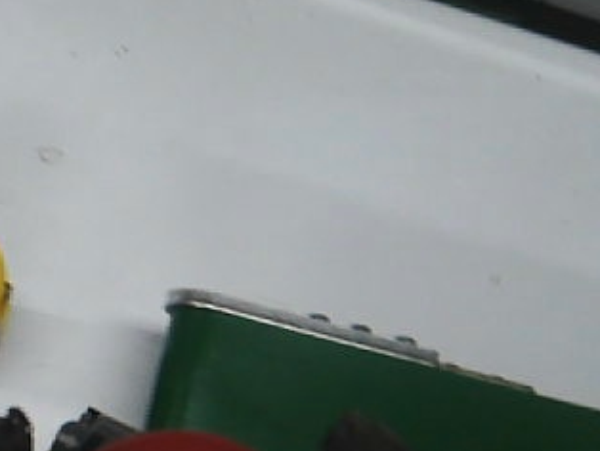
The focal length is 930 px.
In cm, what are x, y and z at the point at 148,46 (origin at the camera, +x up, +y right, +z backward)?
(7.0, -5.9, -36.5)

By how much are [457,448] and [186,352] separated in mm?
84

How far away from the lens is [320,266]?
1.179 ft

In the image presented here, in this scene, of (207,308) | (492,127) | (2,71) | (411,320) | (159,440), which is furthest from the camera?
(492,127)

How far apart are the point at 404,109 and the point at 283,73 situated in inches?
2.04

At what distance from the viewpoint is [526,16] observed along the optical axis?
42.8 cm

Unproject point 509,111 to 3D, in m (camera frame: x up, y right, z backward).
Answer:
(0.047, 0.086, -0.409)

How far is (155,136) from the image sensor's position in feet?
1.162

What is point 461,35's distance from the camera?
1.359 ft

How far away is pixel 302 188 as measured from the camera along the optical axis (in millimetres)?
367

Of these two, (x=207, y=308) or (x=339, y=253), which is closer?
(x=207, y=308)

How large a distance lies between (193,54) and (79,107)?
52mm

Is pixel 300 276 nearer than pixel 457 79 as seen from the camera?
Yes

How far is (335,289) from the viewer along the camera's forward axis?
14.10 inches

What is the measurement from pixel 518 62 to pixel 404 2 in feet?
0.181

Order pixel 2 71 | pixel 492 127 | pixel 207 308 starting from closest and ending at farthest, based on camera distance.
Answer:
pixel 207 308 → pixel 2 71 → pixel 492 127

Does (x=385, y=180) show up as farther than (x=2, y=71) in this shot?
Yes

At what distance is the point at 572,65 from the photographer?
1.401 ft

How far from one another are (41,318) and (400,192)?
0.150m

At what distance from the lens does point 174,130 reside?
357 millimetres

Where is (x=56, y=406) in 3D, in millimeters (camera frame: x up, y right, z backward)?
(-62, -83, -311)

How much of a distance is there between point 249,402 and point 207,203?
109mm

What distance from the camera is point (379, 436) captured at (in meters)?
0.116
